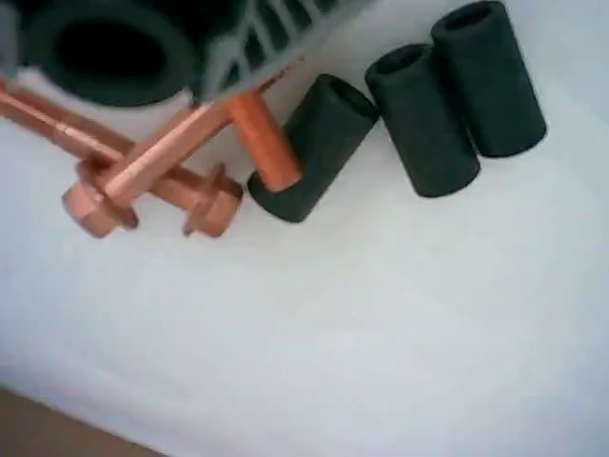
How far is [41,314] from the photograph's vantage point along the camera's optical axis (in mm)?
236

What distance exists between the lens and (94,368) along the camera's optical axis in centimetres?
22.3

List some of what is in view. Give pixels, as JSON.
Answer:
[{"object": "held sleeve", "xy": [106, 48]}]

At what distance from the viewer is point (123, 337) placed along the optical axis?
0.764 feet

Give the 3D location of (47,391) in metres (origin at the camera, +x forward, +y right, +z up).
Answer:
(0.215, -0.125, -0.084)

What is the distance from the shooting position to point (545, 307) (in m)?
0.246

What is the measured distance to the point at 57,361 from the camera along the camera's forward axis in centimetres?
22.4

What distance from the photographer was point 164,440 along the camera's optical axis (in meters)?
0.206

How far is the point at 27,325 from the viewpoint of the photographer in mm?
232

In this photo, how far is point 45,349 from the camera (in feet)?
0.742
